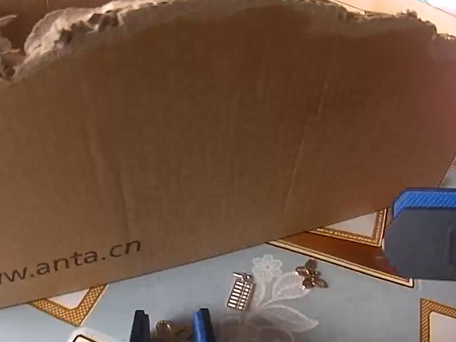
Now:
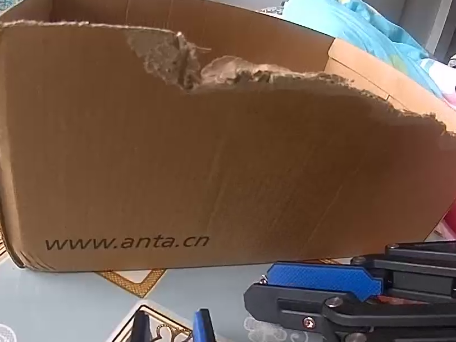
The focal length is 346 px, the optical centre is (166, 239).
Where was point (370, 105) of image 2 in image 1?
[305, 14]
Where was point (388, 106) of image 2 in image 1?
[337, 9]
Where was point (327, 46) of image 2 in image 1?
out of view
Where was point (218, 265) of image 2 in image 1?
[171, 267]
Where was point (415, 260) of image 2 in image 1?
moved
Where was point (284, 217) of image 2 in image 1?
[234, 194]
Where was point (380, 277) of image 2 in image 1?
moved
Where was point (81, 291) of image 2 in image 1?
[13, 329]
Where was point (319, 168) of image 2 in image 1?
[258, 120]
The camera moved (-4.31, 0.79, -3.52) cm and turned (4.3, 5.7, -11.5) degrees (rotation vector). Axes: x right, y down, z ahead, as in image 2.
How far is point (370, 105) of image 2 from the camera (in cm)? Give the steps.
Match in image 1: (305, 14)
Lens distortion: too large to triangulate
Estimated depth ≈ 11.7 cm
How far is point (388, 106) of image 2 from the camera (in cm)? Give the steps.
Match in image 1: (337, 9)
Lens distortion: too large to triangulate
Estimated depth ≈ 11.8 cm
